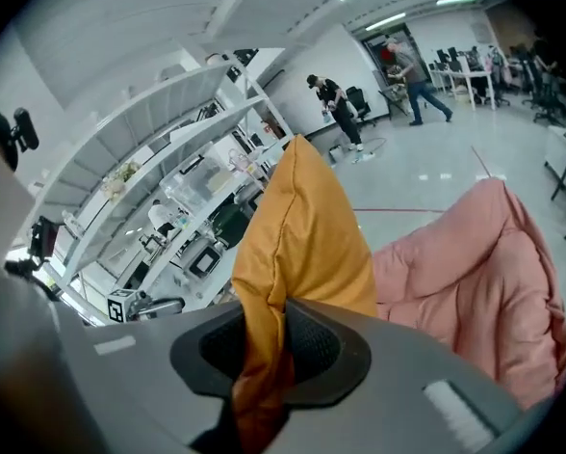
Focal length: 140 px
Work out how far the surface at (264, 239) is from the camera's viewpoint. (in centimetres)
10.2

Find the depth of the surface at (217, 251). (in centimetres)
108.2

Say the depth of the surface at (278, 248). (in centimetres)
9.8

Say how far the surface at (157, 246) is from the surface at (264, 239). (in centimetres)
105.9

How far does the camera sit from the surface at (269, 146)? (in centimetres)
109.0

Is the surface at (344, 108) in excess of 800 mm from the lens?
yes

